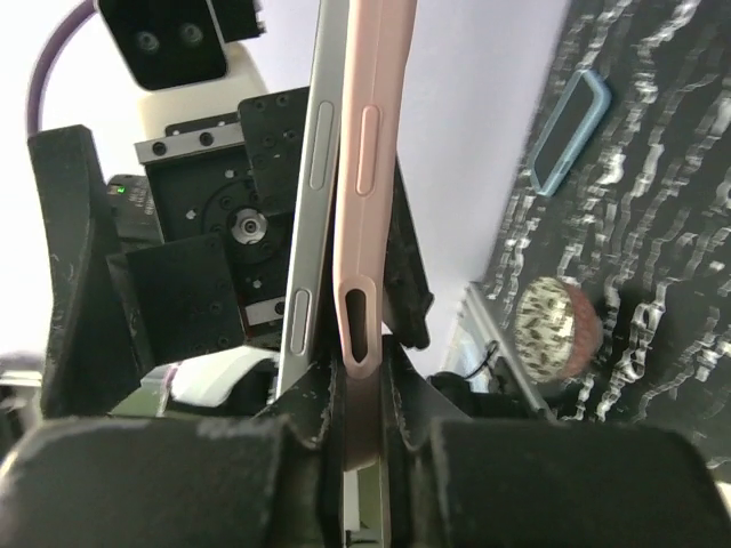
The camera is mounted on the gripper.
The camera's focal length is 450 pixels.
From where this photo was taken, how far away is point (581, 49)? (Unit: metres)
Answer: 0.569 metres.
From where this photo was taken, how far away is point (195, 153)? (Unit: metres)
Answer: 0.192 metres.
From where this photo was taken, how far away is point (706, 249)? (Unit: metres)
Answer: 0.360 metres.
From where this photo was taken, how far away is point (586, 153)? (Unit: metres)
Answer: 0.537 metres.
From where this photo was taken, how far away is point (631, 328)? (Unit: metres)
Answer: 0.433 metres.
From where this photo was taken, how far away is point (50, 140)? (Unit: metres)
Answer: 0.166 metres.
